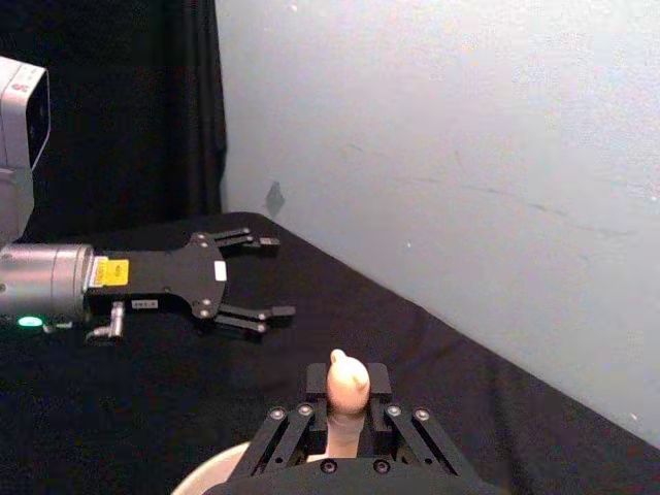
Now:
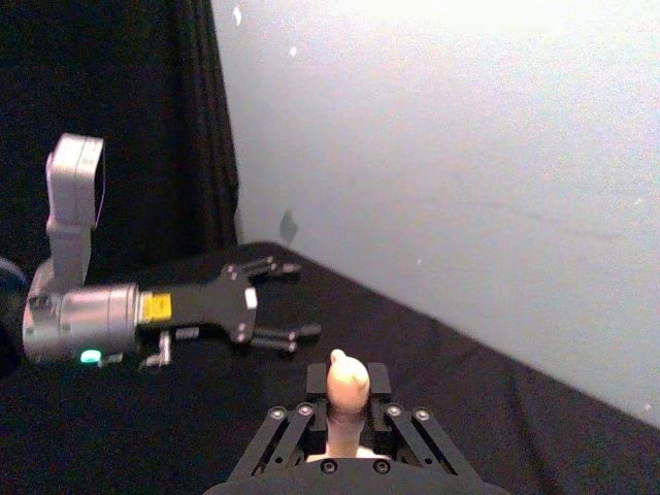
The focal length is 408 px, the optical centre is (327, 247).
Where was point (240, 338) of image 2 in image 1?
[204, 314]
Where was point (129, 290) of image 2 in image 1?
[80, 251]
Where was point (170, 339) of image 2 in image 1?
[124, 310]
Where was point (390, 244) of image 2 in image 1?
[380, 225]
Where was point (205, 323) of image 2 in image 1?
[166, 294]
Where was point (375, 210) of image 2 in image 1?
[368, 188]
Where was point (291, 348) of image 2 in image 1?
[260, 328]
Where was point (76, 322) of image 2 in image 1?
[13, 282]
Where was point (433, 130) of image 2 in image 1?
[437, 104]
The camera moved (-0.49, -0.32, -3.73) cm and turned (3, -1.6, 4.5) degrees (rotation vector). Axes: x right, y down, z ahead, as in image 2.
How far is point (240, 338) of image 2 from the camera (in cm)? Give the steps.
Match in image 1: (204, 314)
Lens distortion: small
Without the rotation = (204, 314) rotated by (-3, 1.6, -4.5) degrees = (222, 345)
Shift in x = 222 - 240 = -18 px
Pixels from centre = 222 - 327 = -105 px
Depth = (focal length · move right - pixels from centre · move ahead) / shift = (408 · (-0.49) - (-105) · (-3.73)) / (-18) = (-199.92 - 391.65) / (-18) = -591.57 / (-18) = 32.9 cm
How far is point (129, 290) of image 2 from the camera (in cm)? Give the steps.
Match in image 1: (80, 251)
Lens distortion: small
Without the rotation = (80, 251) rotated by (-3, 1.6, -4.5) degrees = (96, 291)
Shift in x = 96 - 129 = -33 px
Pixels from centre = 96 - 327 = -231 px
Depth = (focal length · move right - pixels from centre · move ahead) / shift = (408 · (-0.49) - (-231) · (-3.73)) / (-33) = (-199.92 - 861.63) / (-33) = -1061.55 / (-33) = 32.2 cm
